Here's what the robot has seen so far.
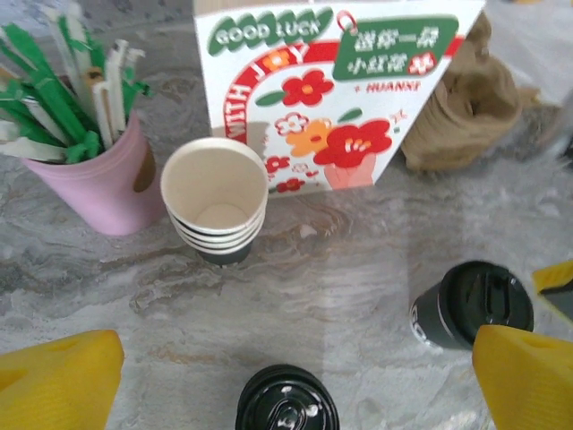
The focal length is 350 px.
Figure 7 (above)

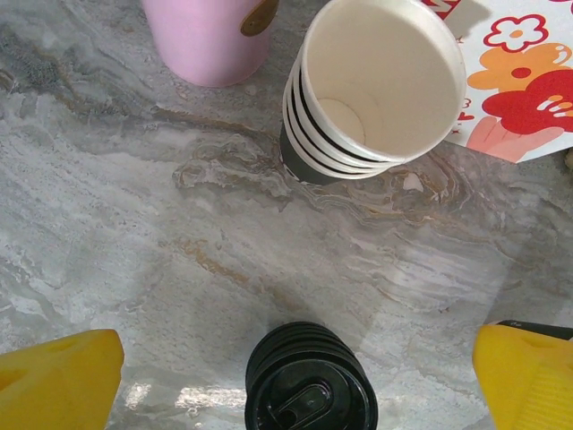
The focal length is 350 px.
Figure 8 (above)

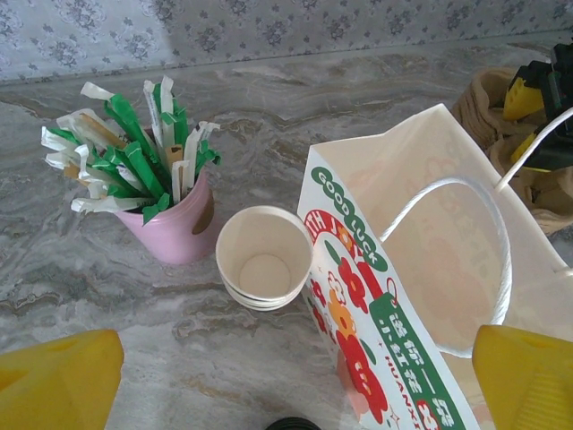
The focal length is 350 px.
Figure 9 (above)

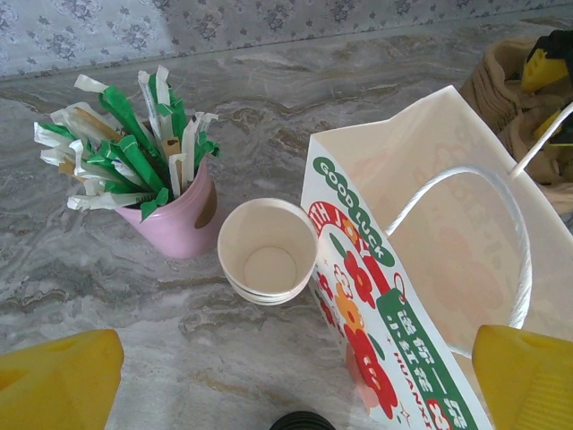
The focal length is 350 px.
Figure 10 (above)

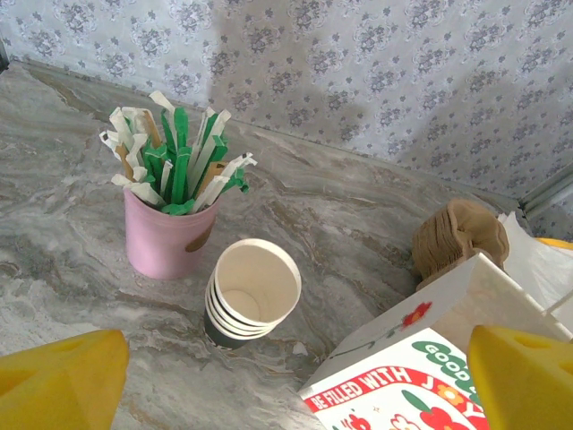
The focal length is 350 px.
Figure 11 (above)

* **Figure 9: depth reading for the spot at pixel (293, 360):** 16.8 inches.
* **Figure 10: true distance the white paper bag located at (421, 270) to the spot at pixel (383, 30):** 18.5 inches.
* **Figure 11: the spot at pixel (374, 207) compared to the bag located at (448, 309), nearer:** The bag located at (448, 309).
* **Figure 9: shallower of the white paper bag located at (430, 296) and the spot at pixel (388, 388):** The spot at pixel (388, 388).
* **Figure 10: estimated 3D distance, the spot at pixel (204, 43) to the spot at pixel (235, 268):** 17.5 inches.
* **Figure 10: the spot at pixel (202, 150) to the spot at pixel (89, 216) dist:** 10.5 inches.
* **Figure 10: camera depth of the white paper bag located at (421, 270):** 15.3 inches.
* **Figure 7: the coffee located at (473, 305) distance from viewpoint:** 12.3 inches.
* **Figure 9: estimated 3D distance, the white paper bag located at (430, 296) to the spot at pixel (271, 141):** 12.9 inches.
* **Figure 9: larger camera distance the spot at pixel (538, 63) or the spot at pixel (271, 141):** The spot at pixel (271, 141).
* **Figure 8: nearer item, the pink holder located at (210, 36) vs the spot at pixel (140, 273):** The pink holder located at (210, 36).
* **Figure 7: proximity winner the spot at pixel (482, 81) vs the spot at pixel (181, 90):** The spot at pixel (482, 81).
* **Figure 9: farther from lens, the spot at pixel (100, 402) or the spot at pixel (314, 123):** The spot at pixel (314, 123).
